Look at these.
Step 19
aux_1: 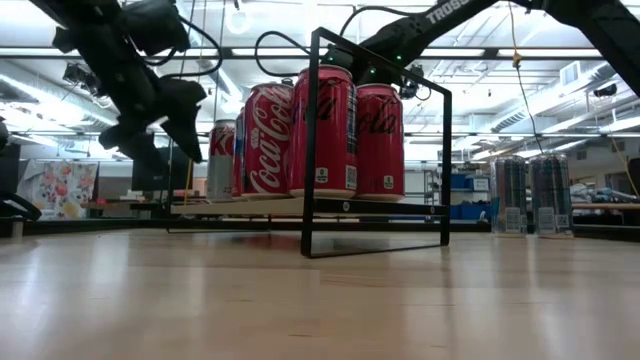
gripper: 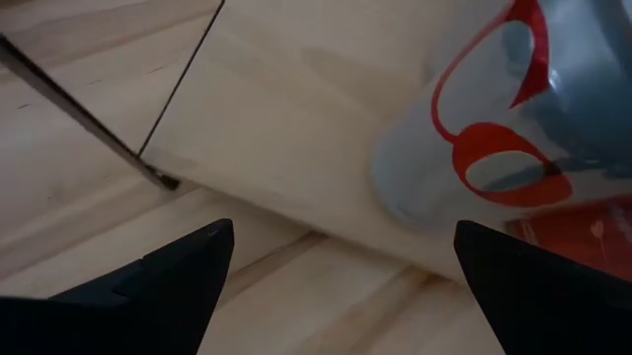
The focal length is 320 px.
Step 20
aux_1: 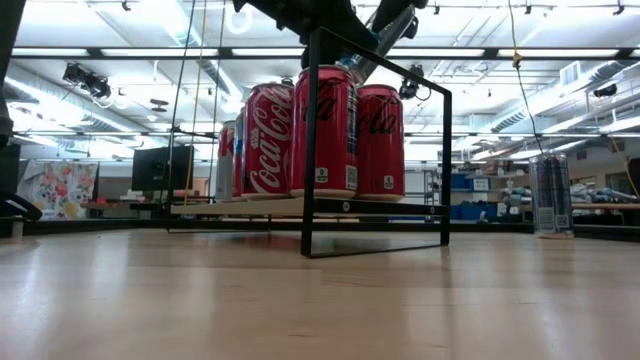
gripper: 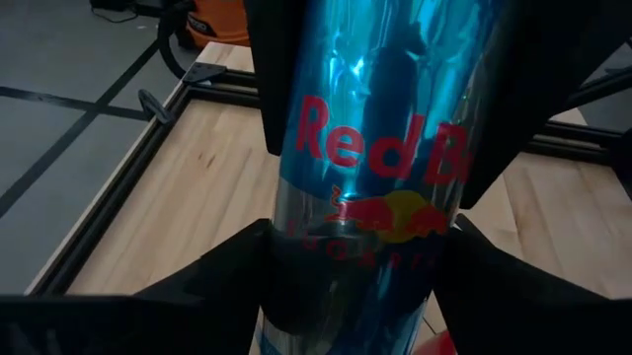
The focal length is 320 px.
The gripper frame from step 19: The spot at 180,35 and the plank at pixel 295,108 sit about 11 cm from each other.
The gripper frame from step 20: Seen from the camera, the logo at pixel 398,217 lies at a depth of 7 cm.
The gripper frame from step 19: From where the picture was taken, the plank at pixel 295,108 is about 18 cm away.
